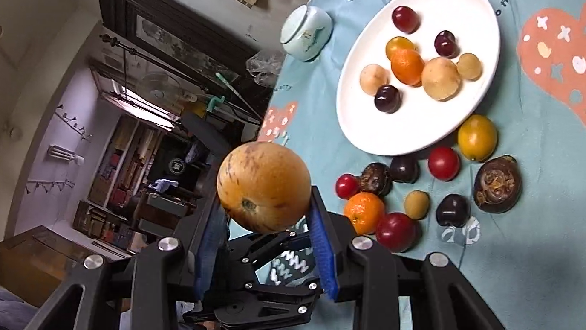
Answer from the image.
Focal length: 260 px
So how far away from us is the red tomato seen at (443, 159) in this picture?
~19.3 centimetres
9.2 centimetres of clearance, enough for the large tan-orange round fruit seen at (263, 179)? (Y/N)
Y
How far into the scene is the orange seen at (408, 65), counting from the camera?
~25.8 centimetres
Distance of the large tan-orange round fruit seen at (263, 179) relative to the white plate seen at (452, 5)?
~32.6 centimetres
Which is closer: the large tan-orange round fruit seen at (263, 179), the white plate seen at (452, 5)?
The large tan-orange round fruit
